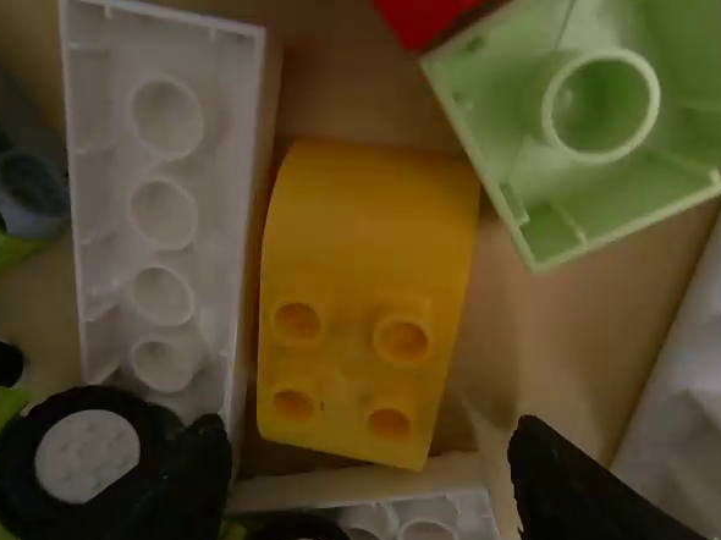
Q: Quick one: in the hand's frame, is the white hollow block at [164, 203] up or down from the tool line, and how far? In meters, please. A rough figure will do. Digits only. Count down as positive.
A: -0.05
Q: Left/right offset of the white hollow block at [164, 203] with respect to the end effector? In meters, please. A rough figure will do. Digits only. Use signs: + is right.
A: -0.03
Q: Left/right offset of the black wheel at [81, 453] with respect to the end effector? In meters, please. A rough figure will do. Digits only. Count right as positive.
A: -0.05
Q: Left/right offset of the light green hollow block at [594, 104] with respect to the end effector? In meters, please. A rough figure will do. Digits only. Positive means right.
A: 0.03
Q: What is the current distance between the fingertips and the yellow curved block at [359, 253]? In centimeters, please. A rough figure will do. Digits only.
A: 4
